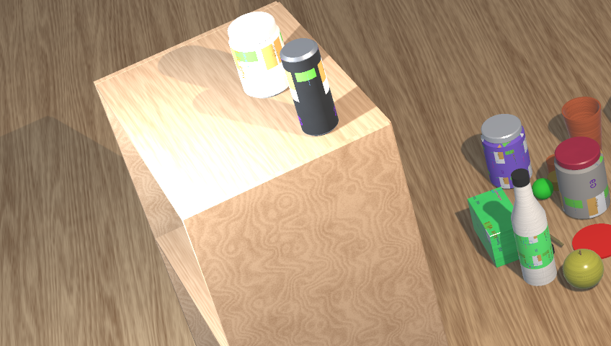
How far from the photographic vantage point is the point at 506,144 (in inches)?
118.42

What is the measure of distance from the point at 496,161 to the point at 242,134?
2.845ft

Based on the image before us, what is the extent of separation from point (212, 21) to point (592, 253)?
134.0cm

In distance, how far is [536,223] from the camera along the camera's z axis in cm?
276.7

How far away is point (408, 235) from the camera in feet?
7.68

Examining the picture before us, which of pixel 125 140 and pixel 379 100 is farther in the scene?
pixel 379 100

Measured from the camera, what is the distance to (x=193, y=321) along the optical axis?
9.173ft

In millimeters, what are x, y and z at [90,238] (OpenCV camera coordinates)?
(-433, 131, 3269)

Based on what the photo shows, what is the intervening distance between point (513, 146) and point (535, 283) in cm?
29.3

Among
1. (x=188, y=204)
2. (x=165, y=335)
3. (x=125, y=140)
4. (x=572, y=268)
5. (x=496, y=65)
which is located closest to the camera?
(x=188, y=204)

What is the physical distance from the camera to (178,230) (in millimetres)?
2679

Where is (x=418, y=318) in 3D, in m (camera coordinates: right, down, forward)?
(0.169, 0.219, 2.430)

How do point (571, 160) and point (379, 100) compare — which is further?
point (379, 100)

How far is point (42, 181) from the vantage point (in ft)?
11.37

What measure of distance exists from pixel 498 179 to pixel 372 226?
0.81 metres

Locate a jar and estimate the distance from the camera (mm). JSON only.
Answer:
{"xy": [504, 148], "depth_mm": 3010}

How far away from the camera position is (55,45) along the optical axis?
153.62 inches

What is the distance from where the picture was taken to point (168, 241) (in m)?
2.66
